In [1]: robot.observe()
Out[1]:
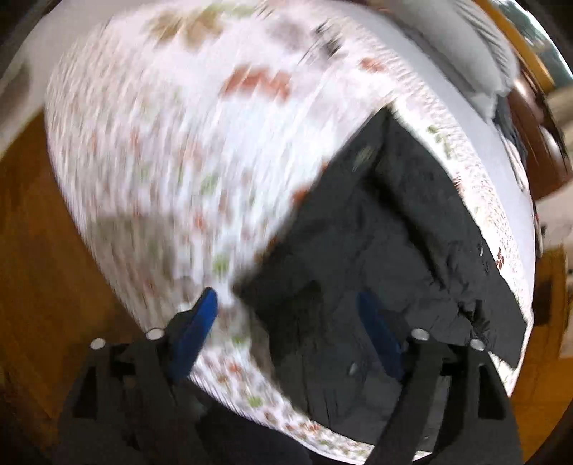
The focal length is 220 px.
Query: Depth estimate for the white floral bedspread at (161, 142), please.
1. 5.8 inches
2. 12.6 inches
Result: 1
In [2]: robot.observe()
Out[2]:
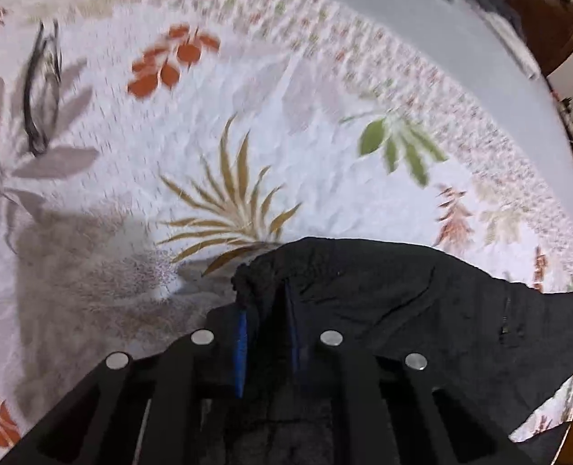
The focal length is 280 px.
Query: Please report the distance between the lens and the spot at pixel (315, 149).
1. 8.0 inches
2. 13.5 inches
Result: 1
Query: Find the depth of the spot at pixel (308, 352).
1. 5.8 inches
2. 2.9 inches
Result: 2
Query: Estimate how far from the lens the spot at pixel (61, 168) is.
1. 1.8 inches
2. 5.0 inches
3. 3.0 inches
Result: 2
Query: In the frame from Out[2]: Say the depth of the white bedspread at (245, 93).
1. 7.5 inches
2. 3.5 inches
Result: 1
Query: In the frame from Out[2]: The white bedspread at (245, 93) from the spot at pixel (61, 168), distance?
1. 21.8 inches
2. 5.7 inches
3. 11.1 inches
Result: 2
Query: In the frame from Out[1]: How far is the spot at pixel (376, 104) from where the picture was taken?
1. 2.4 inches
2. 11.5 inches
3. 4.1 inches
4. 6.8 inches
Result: 2
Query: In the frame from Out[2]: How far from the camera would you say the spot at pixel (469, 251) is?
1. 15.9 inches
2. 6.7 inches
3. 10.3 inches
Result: 3
